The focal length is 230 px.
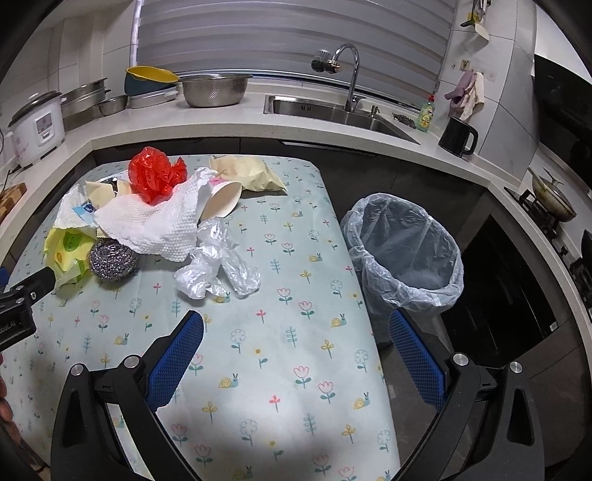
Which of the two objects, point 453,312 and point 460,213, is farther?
point 453,312

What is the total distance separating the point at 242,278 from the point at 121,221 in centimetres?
18.3

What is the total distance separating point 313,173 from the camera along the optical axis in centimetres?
49.5

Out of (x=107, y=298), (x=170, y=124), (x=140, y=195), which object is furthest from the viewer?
(x=170, y=124)

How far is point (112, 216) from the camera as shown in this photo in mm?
227

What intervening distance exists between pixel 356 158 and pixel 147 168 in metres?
0.569

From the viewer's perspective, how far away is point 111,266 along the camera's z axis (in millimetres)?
212

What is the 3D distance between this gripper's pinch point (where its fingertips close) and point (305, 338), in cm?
11.9

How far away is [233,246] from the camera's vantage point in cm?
30.7

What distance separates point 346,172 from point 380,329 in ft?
1.596

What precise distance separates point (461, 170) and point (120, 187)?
3.268 ft

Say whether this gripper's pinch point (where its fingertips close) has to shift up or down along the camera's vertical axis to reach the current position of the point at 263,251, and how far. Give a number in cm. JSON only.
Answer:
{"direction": "up", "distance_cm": 3.3}

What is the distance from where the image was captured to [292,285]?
0.913 ft

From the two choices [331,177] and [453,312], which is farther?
[453,312]

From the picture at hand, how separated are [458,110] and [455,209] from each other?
52.5 cm

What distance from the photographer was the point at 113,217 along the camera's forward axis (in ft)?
0.746

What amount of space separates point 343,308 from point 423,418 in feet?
3.247

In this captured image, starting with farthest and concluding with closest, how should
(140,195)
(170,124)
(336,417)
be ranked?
(170,124)
(140,195)
(336,417)

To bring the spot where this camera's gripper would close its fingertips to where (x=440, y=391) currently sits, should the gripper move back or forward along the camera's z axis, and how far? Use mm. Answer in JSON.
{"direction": "back", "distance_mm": 73}

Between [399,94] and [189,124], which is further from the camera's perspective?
[399,94]

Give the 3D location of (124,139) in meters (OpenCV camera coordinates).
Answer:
(-0.497, -0.314, 0.465)

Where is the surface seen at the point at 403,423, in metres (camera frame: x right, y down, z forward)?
(0.465, 0.768, 0.706)

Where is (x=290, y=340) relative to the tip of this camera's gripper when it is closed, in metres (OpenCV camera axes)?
(-0.008, 0.060, 0.100)

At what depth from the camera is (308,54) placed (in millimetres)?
817

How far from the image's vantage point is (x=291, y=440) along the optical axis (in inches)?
6.12

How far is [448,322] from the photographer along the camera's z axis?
985mm

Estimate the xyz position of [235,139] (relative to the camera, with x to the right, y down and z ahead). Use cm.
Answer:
(-16.7, -29.4, 55.5)
